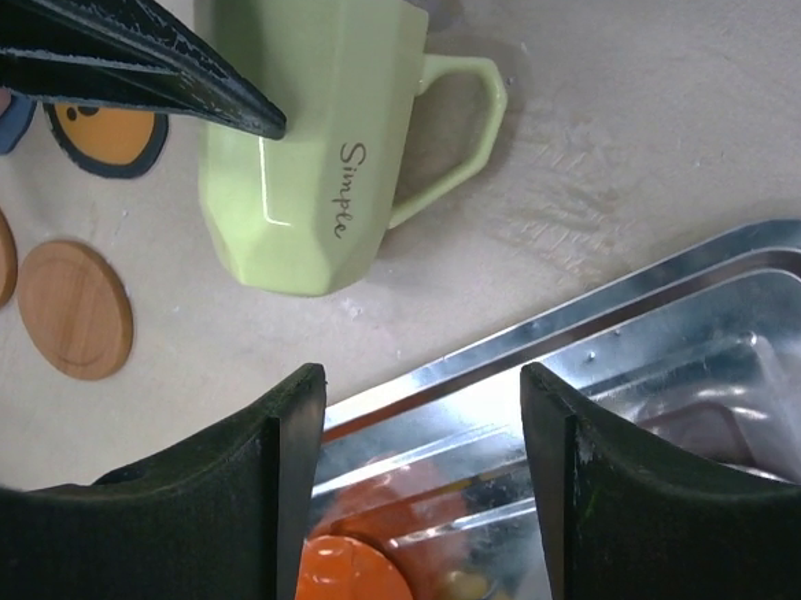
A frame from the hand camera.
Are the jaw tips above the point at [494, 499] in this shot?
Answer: Yes.
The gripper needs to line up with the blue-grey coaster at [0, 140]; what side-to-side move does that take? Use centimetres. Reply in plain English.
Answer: With respect to the gripper tips, the lateral displacement of the blue-grey coaster at [0, 140] is 25.7 centimetres left.
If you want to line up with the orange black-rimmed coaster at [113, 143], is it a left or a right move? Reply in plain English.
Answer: For alignment with the orange black-rimmed coaster at [113, 143], the direction of travel is left.
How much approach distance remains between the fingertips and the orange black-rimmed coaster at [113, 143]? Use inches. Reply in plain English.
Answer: Measured along the approach axis, the fingertips are short of the orange black-rimmed coaster at [113, 143] by 7.1 inches.
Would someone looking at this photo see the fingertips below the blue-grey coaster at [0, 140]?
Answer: Yes.
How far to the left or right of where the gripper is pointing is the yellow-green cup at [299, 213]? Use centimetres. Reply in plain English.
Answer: Measured left/right from the fingertips, the yellow-green cup at [299, 213] sits 4.3 centimetres left.
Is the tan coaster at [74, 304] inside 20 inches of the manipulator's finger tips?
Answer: Yes
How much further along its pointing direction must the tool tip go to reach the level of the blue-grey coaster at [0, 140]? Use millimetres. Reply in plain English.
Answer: Projected onto the approach axis, the distance from the fingertips to the blue-grey coaster at [0, 140] comes to 204 millimetres.
